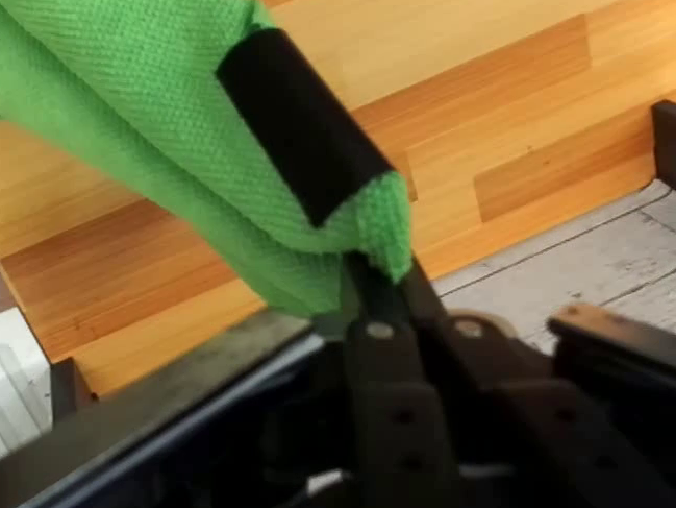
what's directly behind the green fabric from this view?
a wood-plank surface
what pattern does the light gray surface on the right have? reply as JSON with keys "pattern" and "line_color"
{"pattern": "wood planks", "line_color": "dark"}
what depth is the spot at (x=390, y=285) at
A rough figure will do.
15 cm.
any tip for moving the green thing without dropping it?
keep the jaws closed on it
I want to know how far the cloth near (x=81, y=16) is from the camera. A rough figure will do.
16 cm.
What's the z-distance of the spot at (x=100, y=131) from the camera? A rough figure will do.
19 cm.
Give the depth of the spot at (x=654, y=237) relative to the camera. A rough figure will do.
39 cm.
